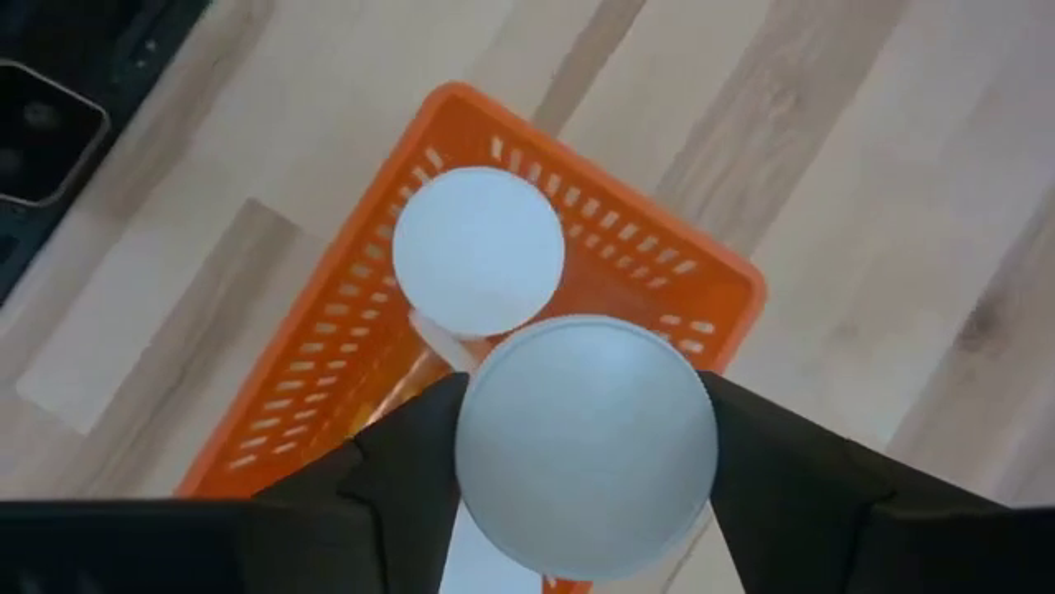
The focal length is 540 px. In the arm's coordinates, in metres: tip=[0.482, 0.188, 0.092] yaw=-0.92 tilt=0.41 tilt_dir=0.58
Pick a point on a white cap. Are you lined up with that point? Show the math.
White cap: at (587, 438)
Spot straight below the gripper: (579, 391)
Offset right in the picture ≈ -0.001 m
Offset up in the picture ≈ -0.006 m
Picture right, in the arm's axes = (cos(yaw), sin(yaw)) = (cos(-0.92), sin(-0.92)) = (0.606, -0.796)
Picture up, in the arm's axes = (-sin(yaw), cos(yaw)) = (0.796, 0.606)
Move = offset right * picture right + offset up * picture up = -0.001 * (0.606, -0.796) + (-0.006) * (0.796, 0.606) = (-0.005, -0.003) m
Target = tip + move = (0.482, 0.188) + (-0.005, -0.003) = (0.477, 0.185) m
Length of the move = sqrt((-0.005)^2 + (-0.003)^2) = 0.006 m
Lined up (within 0.02 m)? 0.006 < 0.02, so yes
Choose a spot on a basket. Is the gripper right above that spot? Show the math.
Basket: at (346, 362)
Spot straight below the gripper: (579, 391)
Offset right in the picture ≈ -0.073 m
Offset up in the picture ≈ 0.000 m
Picture right, in the arm's axes = (cos(yaw), sin(yaw)) = (cos(-0.92), sin(-0.92)) = (0.606, -0.796)
Picture up, in the arm's axes = (-sin(yaw), cos(yaw)) = (0.796, 0.606)
Move = offset right * picture right + offset up * picture up = -0.073 * (0.606, -0.796) + 0.000 * (0.796, 0.606) = (-0.044, 0.058) m
Target = tip + move = (0.482, 0.188) + (-0.044, 0.058) = (0.438, 0.246) m
Length of the move = sqrt((-0.044)^2 + 0.058^2) = 0.073 m
Lined up (within 0.02 m)? 0.073 >= 0.02, so no
